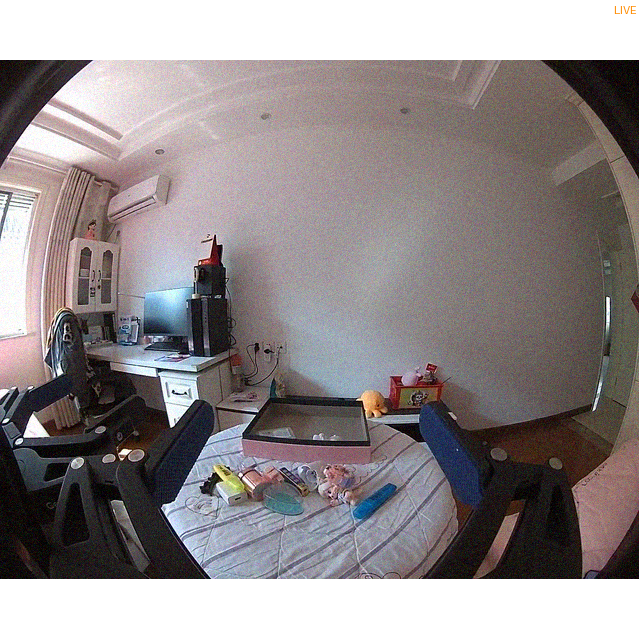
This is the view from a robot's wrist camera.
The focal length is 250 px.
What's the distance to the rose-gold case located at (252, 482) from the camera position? Roughly 35.6 centimetres
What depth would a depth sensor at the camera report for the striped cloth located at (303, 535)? Roughly 27.4 centimetres
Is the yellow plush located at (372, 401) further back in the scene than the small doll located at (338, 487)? Yep
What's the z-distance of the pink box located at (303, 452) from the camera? Roughly 47.9 centimetres
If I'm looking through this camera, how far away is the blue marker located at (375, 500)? Roughly 33.3 centimetres
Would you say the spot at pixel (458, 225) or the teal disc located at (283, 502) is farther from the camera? The spot at pixel (458, 225)
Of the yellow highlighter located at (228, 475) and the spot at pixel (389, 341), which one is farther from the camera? The spot at pixel (389, 341)
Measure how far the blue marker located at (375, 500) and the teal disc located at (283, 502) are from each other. Roughly 15.5 centimetres
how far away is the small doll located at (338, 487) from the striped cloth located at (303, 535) Roughly 10.3 centimetres
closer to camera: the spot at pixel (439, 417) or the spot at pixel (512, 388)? The spot at pixel (439, 417)
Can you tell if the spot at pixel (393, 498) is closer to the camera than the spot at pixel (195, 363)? Yep
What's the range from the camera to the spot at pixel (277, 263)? Roughly 166.5 centimetres
